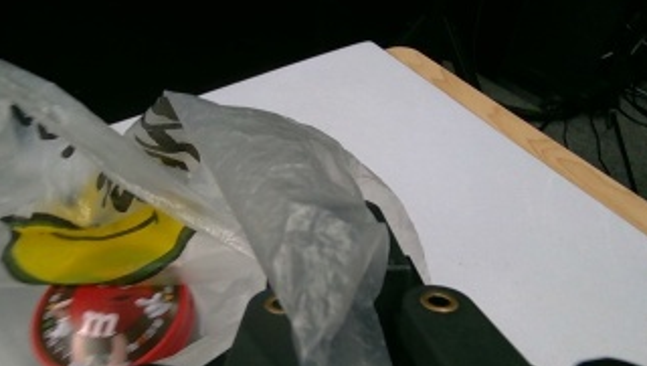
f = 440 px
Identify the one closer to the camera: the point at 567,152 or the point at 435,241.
It looks like the point at 435,241 is nearer.
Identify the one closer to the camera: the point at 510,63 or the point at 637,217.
It looks like the point at 637,217 is nearer.
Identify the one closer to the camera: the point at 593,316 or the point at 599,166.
It looks like the point at 593,316 is nearer.
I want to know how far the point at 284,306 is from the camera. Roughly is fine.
I'd say 7 centimeters.
